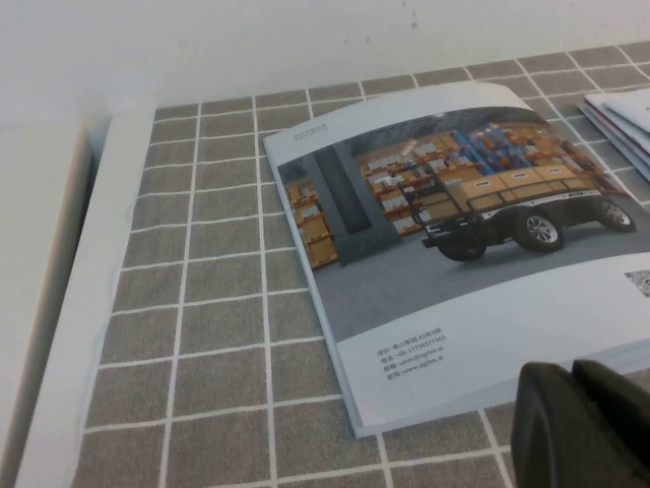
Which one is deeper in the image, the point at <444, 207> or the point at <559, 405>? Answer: point at <444, 207>
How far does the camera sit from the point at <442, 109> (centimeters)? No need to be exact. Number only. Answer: 48
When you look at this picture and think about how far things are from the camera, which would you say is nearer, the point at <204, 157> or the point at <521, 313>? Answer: point at <521, 313>
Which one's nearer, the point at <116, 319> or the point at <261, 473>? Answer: point at <261, 473>
